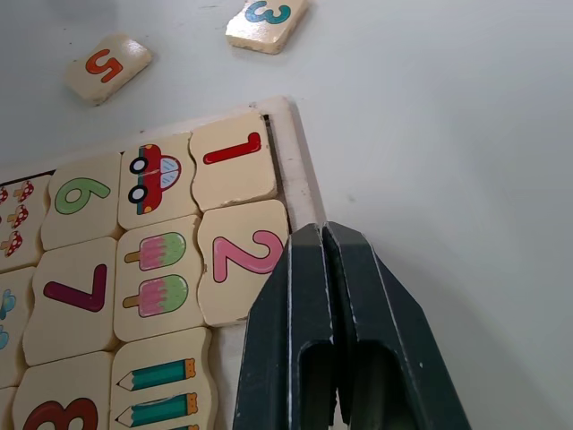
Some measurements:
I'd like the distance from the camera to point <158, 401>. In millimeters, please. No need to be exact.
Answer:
89 millimeters.
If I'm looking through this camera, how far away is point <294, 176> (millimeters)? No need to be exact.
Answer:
114 millimeters.
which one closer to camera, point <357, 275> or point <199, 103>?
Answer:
Point <357, 275>.
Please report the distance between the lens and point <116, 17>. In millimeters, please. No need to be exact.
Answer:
176 millimeters.
